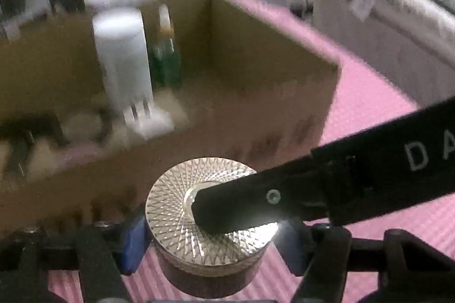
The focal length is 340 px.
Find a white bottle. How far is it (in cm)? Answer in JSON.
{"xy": [120, 42], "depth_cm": 31.3}
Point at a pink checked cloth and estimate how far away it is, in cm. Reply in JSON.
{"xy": [448, 222], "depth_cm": 25.8}
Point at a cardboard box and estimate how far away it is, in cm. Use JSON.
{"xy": [255, 96], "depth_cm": 21.8}
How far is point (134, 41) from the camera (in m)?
0.321
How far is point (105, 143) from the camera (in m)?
0.342
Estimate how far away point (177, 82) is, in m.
0.414
